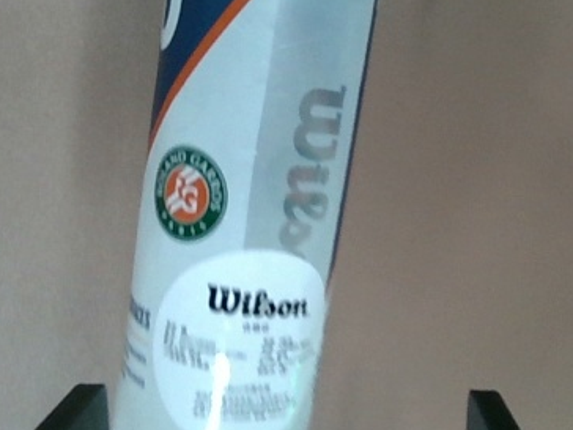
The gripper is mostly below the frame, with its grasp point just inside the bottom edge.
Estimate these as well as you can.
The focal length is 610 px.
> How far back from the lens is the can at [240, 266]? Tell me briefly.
Approximately 0.192 meters.
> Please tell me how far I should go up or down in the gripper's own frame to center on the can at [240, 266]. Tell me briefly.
Should be 0.037 meters up.
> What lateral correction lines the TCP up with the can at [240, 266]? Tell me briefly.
Approximately 0.017 meters to the left.
